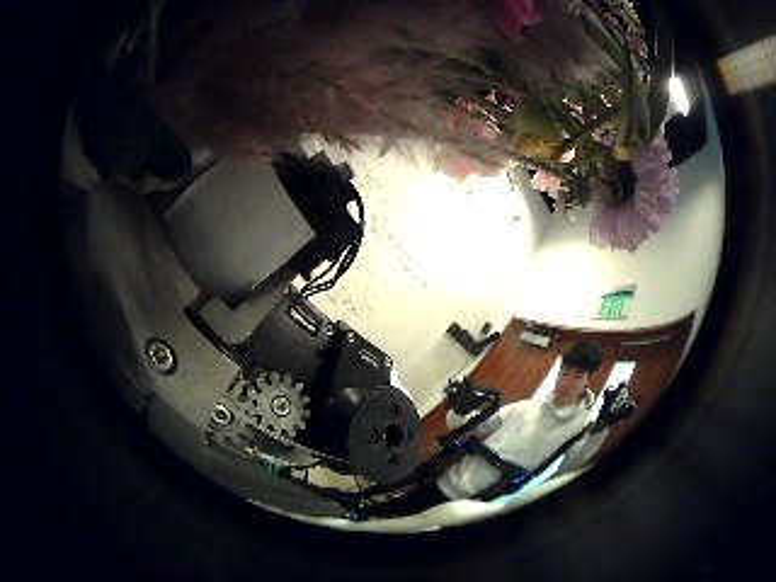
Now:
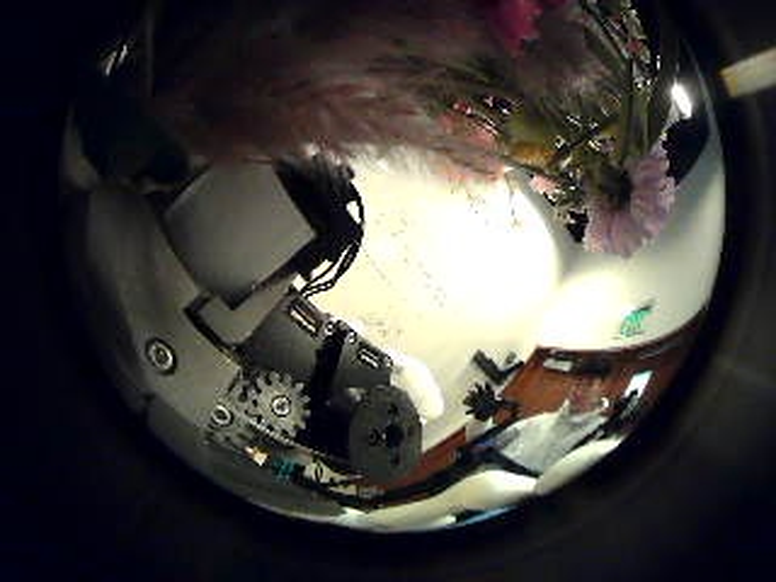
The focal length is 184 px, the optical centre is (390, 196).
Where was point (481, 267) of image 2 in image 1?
[455, 237]
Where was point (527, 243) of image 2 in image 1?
[503, 212]
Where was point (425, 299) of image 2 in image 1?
[396, 272]
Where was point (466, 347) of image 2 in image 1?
[441, 319]
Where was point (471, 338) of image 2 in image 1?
[446, 310]
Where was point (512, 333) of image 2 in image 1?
[488, 307]
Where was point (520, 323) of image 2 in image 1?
[495, 295]
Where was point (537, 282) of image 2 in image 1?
[512, 252]
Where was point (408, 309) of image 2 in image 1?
[378, 283]
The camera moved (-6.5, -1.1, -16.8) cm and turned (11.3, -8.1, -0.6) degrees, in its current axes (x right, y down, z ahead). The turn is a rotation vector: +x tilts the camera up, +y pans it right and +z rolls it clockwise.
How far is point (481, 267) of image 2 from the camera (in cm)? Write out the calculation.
Same point in image 1: (455, 237)
Lens distortion: too large to triangulate
Estimated depth ≈ 138.4 cm
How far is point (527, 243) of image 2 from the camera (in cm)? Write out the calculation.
Same point in image 1: (503, 212)
Lens distortion: too large to triangulate
Estimated depth ≈ 154.4 cm
